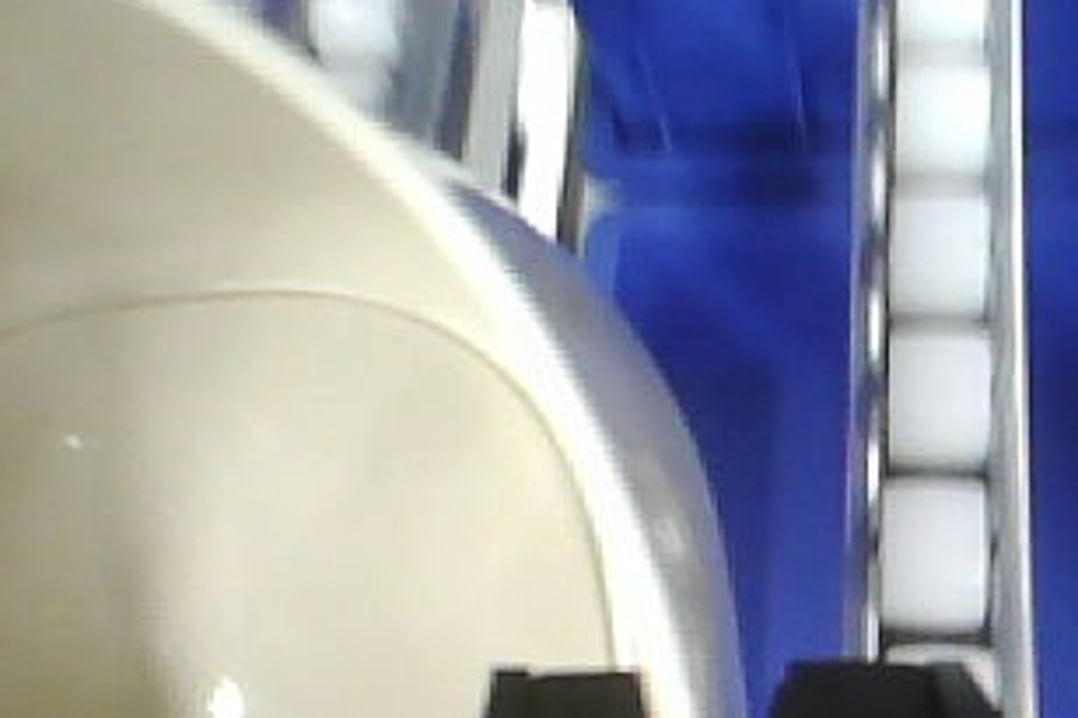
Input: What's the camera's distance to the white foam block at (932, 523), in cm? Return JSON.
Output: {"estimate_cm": 35.9}
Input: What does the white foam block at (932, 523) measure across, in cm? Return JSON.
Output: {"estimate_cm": 2.2}
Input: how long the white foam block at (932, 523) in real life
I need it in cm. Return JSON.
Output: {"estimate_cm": 3.1}
